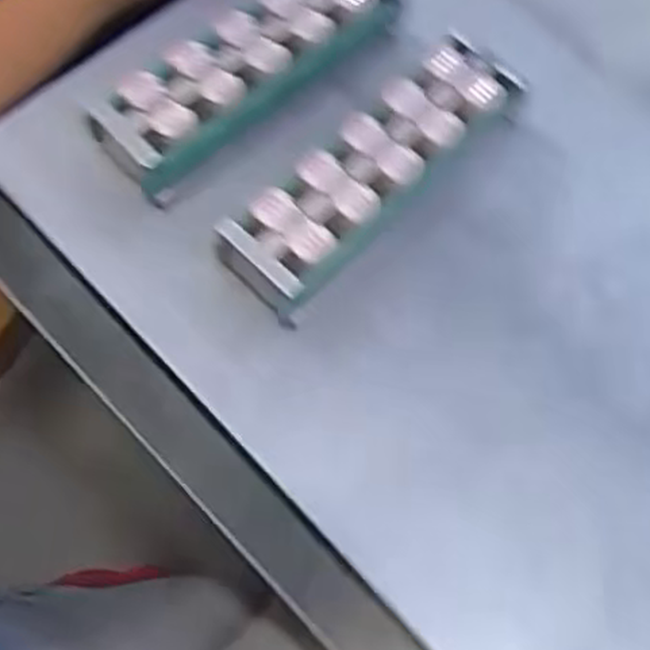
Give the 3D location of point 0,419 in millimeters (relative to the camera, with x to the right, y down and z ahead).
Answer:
(-392, 114, 1085)

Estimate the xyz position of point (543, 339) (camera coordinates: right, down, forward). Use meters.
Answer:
(0.122, 0.008, 0.483)

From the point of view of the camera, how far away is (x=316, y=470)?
44.8cm

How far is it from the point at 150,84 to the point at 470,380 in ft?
0.783

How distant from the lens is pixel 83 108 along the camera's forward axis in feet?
1.621

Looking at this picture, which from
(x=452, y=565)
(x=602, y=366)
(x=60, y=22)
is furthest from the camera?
(x=60, y=22)

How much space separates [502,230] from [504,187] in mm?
26

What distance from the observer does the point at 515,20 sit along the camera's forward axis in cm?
55.7

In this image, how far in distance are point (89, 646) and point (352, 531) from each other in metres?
0.248

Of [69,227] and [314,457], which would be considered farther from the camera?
[69,227]

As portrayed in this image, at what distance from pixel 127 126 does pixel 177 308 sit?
4.05 inches

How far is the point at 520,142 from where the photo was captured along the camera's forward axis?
505mm

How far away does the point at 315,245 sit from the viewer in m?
0.447

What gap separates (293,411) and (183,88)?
0.188 metres

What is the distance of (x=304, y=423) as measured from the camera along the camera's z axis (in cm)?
45.9

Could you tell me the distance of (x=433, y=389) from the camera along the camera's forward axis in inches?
18.54

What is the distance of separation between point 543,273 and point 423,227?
0.074 metres

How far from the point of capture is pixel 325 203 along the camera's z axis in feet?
1.504

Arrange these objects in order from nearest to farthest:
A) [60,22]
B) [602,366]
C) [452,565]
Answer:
[452,565] → [602,366] → [60,22]

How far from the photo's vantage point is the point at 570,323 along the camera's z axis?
48.6cm

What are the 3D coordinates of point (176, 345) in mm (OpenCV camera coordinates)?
(-80, 11, 477)

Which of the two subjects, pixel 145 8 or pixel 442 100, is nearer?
pixel 442 100

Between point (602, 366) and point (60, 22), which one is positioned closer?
point (602, 366)
